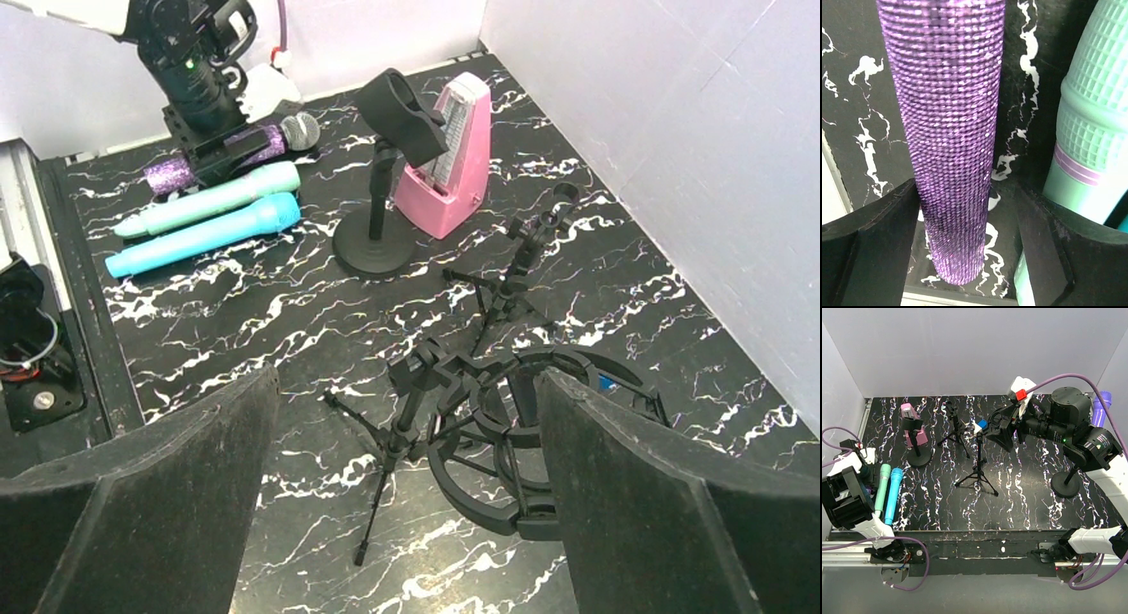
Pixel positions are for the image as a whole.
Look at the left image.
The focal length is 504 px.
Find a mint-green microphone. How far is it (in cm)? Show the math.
Location: (212, 205)
Edge pixels: (114, 231), (295, 172)
Apparent size = √((295 - 114)² + (231 - 172)²) = 190 px
True size ≈ 23.3 cm
Depth = focal length · true size / apparent size = 504 · 23.3 / 190 = 61.8 cm
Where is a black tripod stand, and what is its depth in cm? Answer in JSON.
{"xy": [423, 384], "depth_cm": 27.6}
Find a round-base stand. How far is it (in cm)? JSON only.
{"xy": [378, 243], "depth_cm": 65.4}
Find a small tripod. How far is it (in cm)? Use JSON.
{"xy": [519, 256], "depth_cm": 47.8}
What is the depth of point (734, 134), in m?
0.58
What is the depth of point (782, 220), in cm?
56.8
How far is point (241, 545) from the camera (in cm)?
11.9
